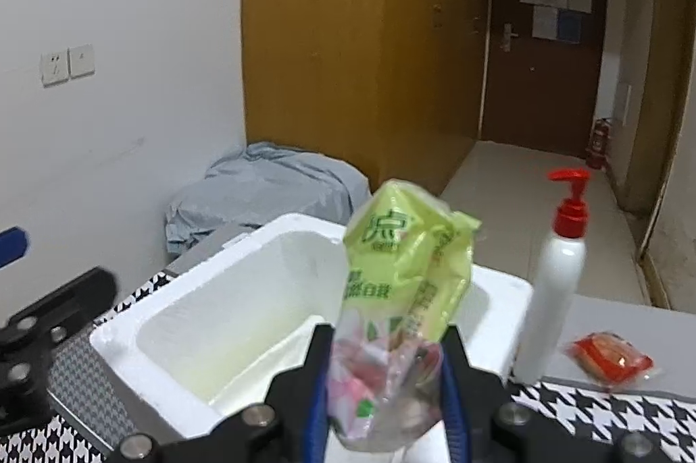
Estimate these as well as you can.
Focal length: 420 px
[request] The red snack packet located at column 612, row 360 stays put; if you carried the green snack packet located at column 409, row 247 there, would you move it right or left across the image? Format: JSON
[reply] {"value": "right"}
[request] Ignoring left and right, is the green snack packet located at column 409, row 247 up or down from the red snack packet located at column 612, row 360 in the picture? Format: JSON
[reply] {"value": "up"}
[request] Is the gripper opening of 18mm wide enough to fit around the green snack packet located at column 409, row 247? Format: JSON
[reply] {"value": false}
